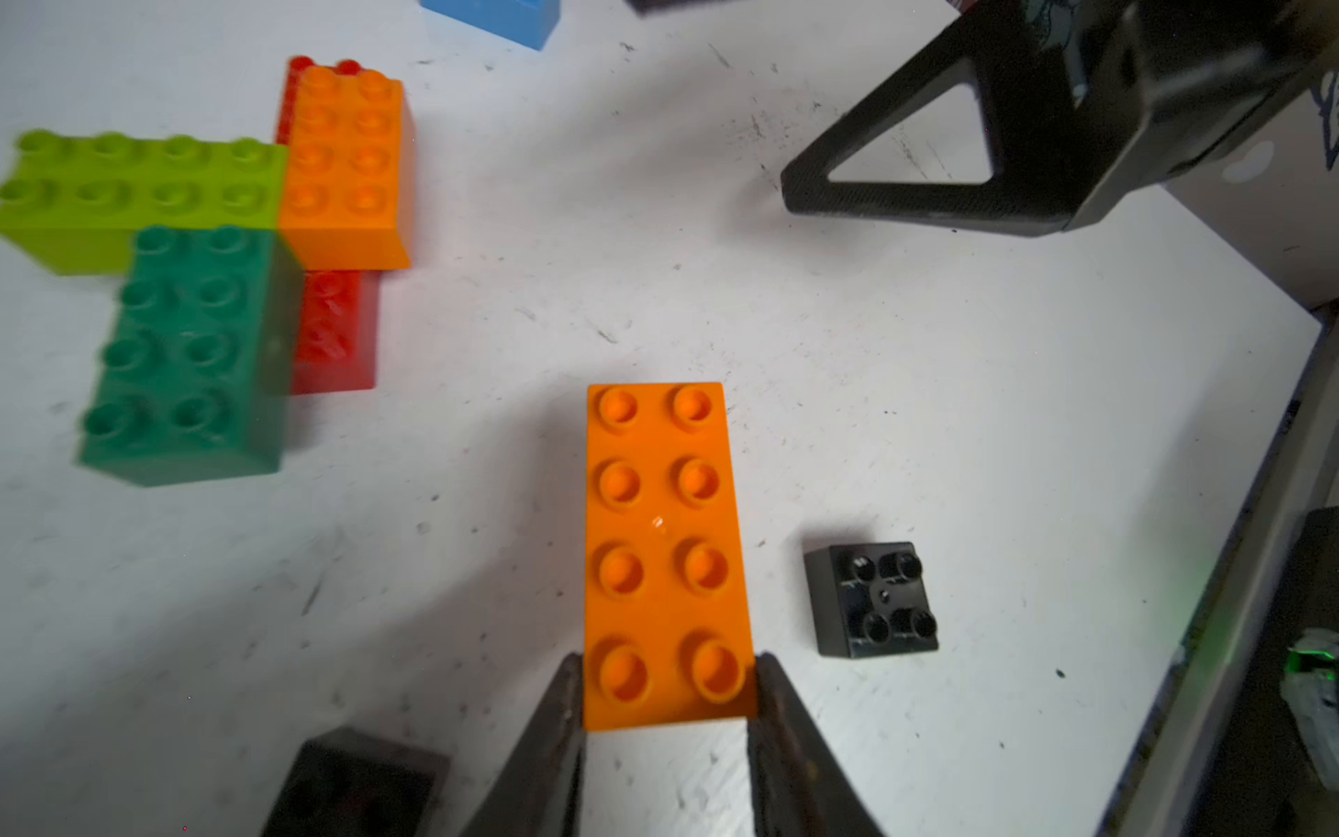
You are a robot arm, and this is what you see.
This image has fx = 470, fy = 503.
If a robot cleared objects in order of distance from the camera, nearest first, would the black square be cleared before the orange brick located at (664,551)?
no

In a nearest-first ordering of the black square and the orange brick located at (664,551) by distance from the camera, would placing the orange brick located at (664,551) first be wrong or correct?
correct

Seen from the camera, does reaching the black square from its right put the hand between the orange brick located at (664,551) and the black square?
no

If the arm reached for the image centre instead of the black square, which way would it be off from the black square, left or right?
left

